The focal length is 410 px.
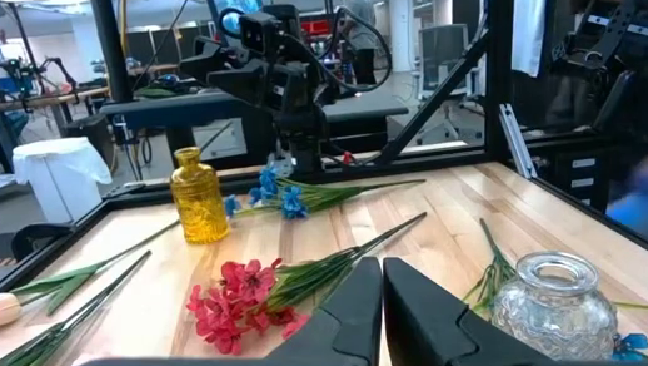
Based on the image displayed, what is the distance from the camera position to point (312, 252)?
0.505 meters

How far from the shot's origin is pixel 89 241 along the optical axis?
0.620 metres

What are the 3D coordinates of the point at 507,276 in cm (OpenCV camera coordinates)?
(18.2, 9.3, 38.9)

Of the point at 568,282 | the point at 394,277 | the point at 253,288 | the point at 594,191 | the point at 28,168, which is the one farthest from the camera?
the point at 28,168

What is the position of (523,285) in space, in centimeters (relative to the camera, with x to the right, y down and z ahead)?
(10.1, 5.2, 19.7)

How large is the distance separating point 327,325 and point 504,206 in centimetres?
55.7

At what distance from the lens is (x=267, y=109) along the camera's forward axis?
0.559 m

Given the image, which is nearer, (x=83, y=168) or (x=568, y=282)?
(x=568, y=282)

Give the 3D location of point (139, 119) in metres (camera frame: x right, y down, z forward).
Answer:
(-0.472, -0.161, 1.072)

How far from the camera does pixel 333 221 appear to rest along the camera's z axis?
1.917 ft

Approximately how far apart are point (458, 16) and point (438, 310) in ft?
15.583

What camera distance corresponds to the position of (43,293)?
1.546ft

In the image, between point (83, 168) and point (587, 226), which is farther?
point (83, 168)

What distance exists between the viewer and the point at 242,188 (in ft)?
2.470

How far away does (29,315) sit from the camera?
44.5 cm

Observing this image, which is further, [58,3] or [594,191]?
[58,3]

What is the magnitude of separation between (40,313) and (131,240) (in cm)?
17.3

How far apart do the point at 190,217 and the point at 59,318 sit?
0.187 metres

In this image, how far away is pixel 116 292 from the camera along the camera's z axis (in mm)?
470

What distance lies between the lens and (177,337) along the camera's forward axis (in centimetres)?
37.9

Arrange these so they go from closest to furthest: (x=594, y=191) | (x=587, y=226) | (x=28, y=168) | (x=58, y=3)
(x=587, y=226) < (x=594, y=191) < (x=28, y=168) < (x=58, y=3)

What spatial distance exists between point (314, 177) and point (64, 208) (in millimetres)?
2970

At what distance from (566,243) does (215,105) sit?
2.841 ft
